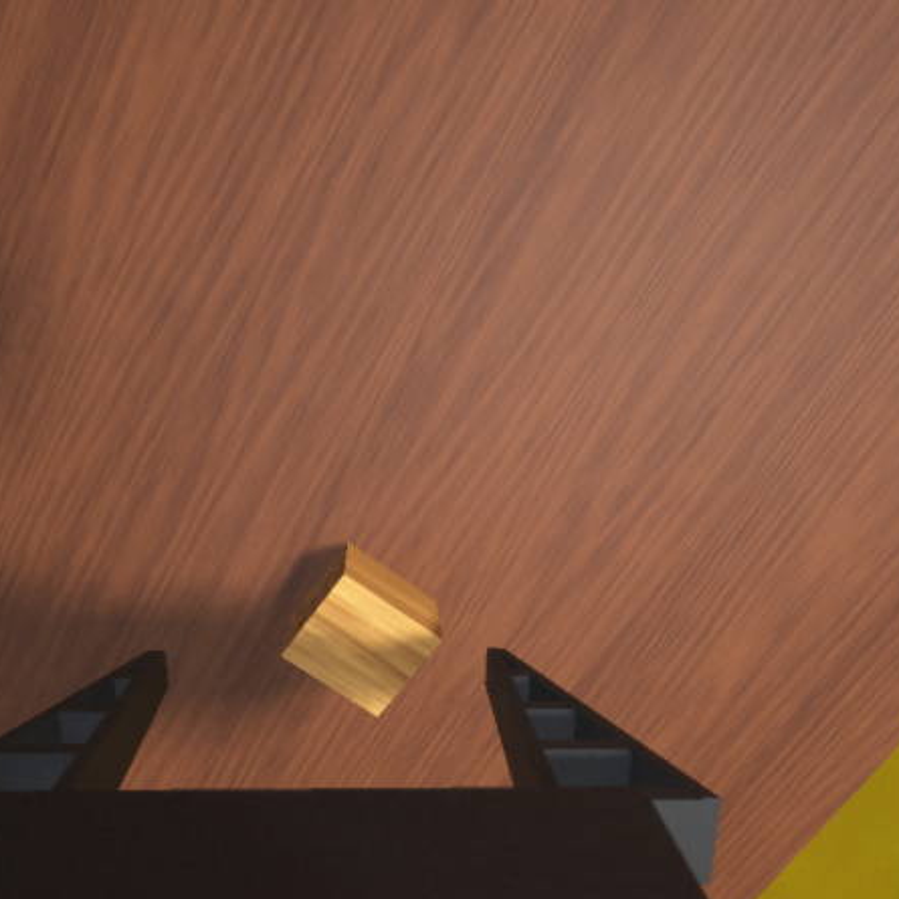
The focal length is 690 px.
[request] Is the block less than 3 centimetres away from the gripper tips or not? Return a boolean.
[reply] True
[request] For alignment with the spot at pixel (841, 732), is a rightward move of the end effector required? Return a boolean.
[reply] True
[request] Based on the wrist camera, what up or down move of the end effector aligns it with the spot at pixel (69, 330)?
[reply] Up 7.2 centimetres
